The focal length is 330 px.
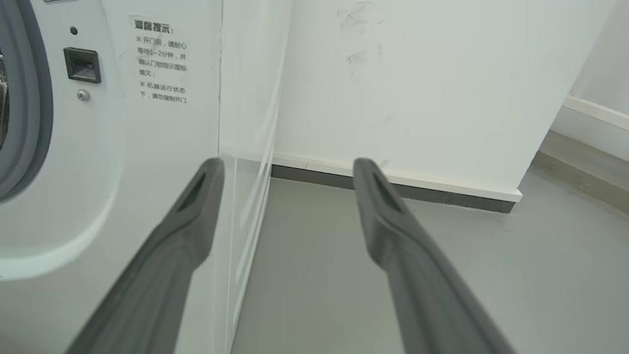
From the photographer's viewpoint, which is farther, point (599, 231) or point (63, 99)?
point (599, 231)

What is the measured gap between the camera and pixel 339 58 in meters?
0.776

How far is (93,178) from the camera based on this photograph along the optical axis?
257 mm

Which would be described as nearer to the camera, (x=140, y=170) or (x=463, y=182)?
(x=140, y=170)

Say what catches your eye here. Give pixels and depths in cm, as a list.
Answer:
- white wall [425,46]: 75.4 cm
- washing machine [125,113]: 20.3 cm

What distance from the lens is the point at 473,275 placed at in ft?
2.592

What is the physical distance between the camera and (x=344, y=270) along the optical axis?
0.736 meters

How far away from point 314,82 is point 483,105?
1.355 ft

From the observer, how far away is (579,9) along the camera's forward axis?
70.2cm

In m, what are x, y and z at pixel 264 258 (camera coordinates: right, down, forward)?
(-0.109, 0.177, 0.727)

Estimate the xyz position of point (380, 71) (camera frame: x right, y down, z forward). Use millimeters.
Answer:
(158, -254, 789)

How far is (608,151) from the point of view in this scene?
1402 millimetres

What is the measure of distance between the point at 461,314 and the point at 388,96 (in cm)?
80.2

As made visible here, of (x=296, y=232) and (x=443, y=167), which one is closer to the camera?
(x=296, y=232)

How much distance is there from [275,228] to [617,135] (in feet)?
4.707

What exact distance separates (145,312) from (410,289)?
0.055m

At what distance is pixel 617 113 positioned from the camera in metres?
1.296

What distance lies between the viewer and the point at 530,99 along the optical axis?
816mm
